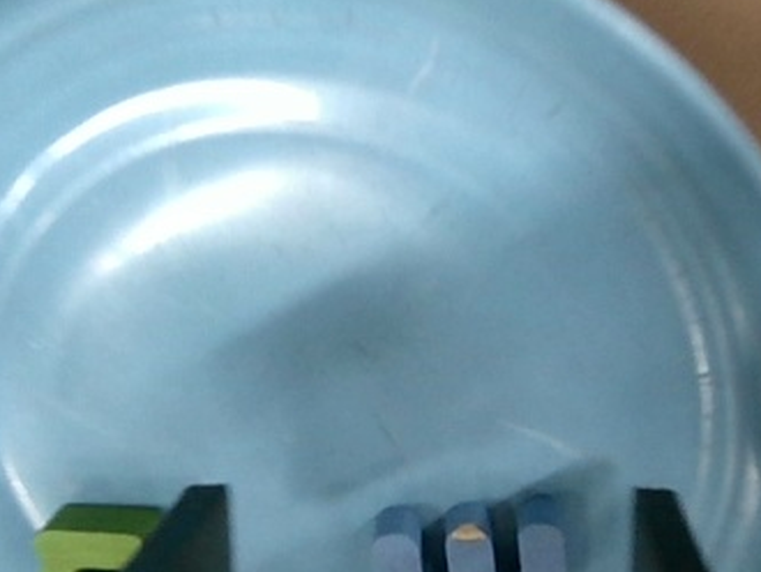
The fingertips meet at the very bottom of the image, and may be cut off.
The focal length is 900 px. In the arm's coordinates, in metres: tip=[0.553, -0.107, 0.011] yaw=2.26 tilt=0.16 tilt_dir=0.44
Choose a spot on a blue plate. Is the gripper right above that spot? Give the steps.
Blue plate: pixel (755, 185)
Going straight down, the gripper lands at: (432, 534)
Offset right in the picture: about 0.054 m
Offset up in the picture: about 0.071 m
Picture right, in the arm's axes = (cos(yaw), sin(yaw)) = (cos(2.26), sin(2.26)) = (-0.636, 0.772)
Picture up, in the arm's axes = (-sin(yaw), cos(yaw)) = (-0.772, -0.636)
Move = offset right * picture right + offset up * picture up = 0.054 * (-0.636, 0.772) + 0.071 * (-0.772, -0.636) = (-0.089, -0.003) m
Goal = tip + move = (0.553, -0.107) + (-0.089, -0.003) = (0.464, -0.110) m
Length of the move = sqrt((-0.089)^2 + (-0.003)^2) = 0.089 m
Lined up (within 0.02 m)? 0.089 >= 0.02, so no
